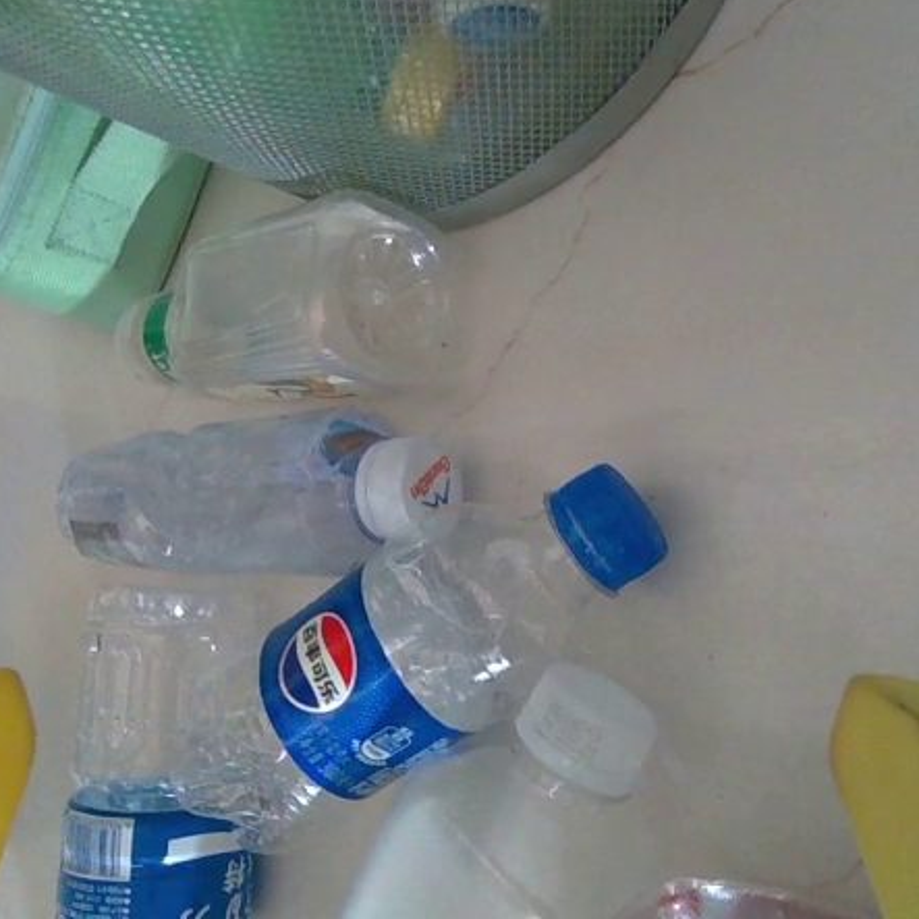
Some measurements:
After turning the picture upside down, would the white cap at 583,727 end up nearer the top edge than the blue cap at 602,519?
yes
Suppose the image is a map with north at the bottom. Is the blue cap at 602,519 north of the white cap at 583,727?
no
